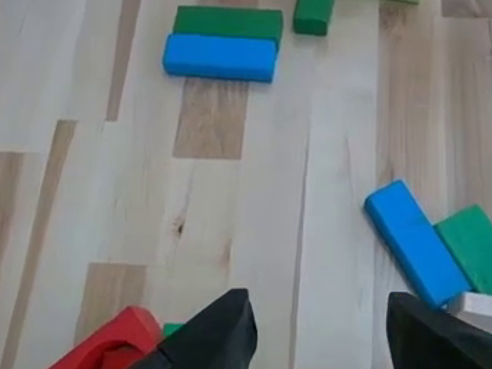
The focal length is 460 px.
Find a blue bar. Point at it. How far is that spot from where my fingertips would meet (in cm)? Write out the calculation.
Where the fingertips would meet: at (322, 308), depth ≈ 10.9 cm
Blue bar: at (200, 56), depth ≈ 31.3 cm
Forward = object depth - fingertip depth = 31.3 - 10.9 = 20.4 cm
Right of the fingertips ≈ -6.3 cm
Down from the fingertips ≈ -13.7 cm
Straight-line distance = √(forward² + right² + down²) = √(20.4² + (-6.3)² + (-13.7)²) = 25.4 cm
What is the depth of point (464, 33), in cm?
31.8
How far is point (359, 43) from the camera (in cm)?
32.3
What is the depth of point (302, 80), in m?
0.318
